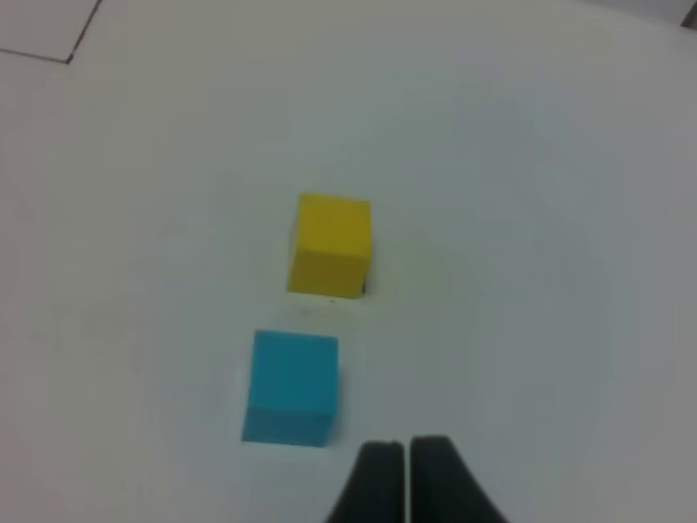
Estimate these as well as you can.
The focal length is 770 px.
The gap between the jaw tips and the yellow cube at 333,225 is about 12 in.
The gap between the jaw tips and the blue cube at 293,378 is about 9 in.
